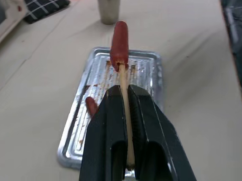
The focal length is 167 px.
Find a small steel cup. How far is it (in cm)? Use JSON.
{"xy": [108, 2], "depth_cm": 36.6}
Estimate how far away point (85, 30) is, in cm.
40.3
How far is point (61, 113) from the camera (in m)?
0.257
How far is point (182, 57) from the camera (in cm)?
32.9
